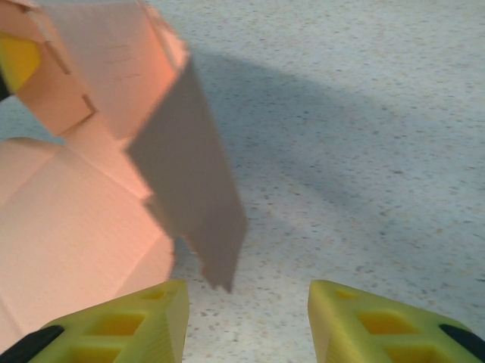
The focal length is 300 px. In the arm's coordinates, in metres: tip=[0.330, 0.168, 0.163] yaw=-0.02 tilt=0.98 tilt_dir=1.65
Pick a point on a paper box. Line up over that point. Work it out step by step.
Paper box: at (193, 190)
Where the gripper would land: (276, 327)
Offset right in the picture ~ -0.017 m
Offset up in the picture ~ 0.032 m
Picture right, in the arm's axes = (cos(yaw), sin(yaw)) = (cos(-0.02), sin(-0.02)) = (1.000, -0.020)
Picture up, in the arm's axes = (-sin(yaw), cos(yaw)) = (0.020, 1.000)
Move = offset right * picture right + offset up * picture up = -0.017 * (1.000, -0.020) + 0.032 * (0.020, 1.000) = (-0.016, 0.032) m
Goal = tip + move = (0.330, 0.168) + (-0.016, 0.032) = (0.314, 0.200) m
Distance to move = sqrt((-0.016)**2 + 0.032**2) = 0.036 m
Lined up to begin with (within 0.02 m)? 0.036 >= 0.02, so no
